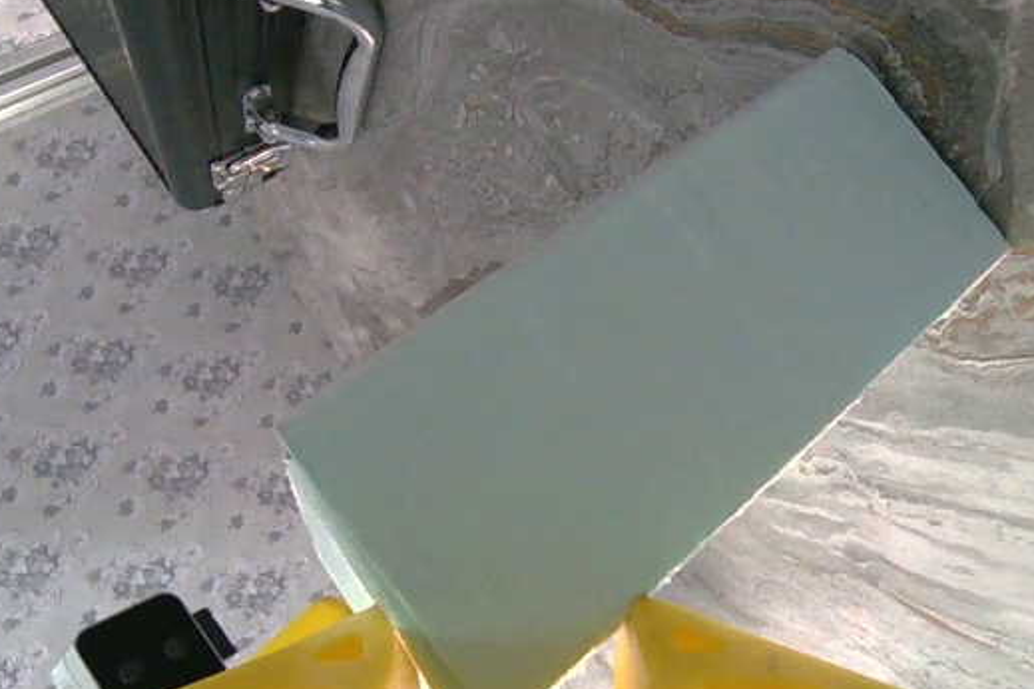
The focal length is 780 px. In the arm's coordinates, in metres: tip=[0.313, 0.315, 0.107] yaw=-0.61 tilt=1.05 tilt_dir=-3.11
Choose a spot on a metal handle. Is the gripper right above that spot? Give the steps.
Metal handle: pixel (333, 0)
Spot straight below the gripper: (988, 282)
Offset right in the picture ≈ -0.184 m
Offset up in the picture ≈ -0.035 m (as if seen from straight overhead; perspective puts the point's pixel above the landing spot)
Picture right, in the arm's axes = (cos(yaw), sin(yaw)) = (cos(-0.61), sin(-0.61)) = (0.820, -0.573)
Picture up, in the arm's axes = (-sin(yaw), cos(yaw)) = (0.573, 0.820)
Move = offset right * picture right + offset up * picture up = -0.184 * (0.820, -0.573) + (-0.035) * (0.573, 0.820) = (-0.171, 0.077) m
Target = tip + move = (0.313, 0.315) + (-0.171, 0.077) = (0.142, 0.392) m
Distance to move = sqrt((-0.171)^2 + 0.077^2) = 0.188 m
Lined up (within 0.02 m)? 0.188 >= 0.02, so no
